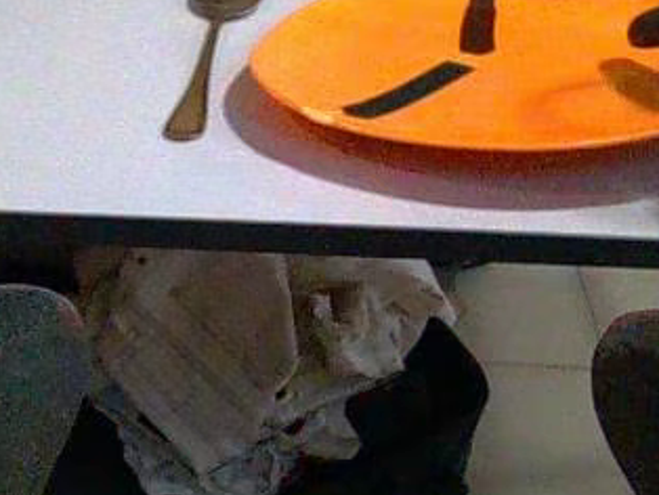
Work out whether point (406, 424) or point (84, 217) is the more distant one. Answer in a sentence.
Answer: Point (406, 424) is the more distant one.
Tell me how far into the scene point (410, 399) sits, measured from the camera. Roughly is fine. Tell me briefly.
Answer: Estimated at 878 mm.
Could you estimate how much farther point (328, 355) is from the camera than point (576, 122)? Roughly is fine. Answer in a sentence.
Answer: Point (328, 355) is farther by 474 mm.
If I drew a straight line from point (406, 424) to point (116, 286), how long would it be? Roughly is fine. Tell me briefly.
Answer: Somewhere around 322 mm.
